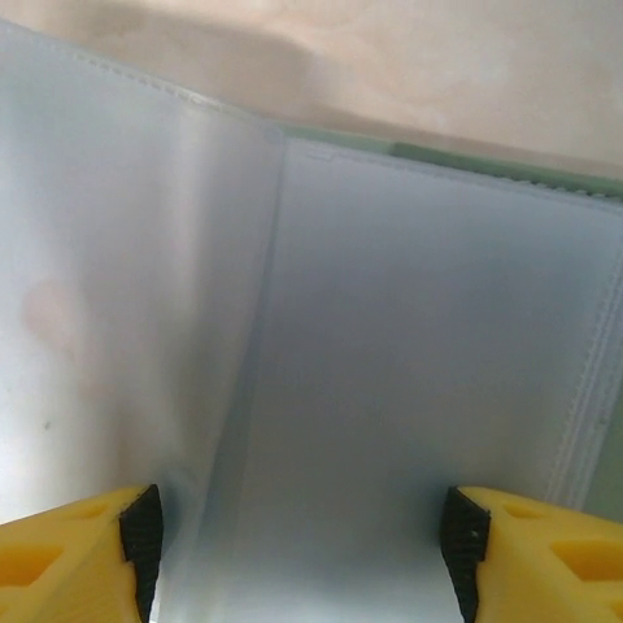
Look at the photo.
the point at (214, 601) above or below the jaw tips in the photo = below
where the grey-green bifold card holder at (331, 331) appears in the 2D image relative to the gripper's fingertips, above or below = above
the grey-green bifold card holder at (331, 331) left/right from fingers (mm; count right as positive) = 4
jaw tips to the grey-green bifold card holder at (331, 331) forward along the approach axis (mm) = 8
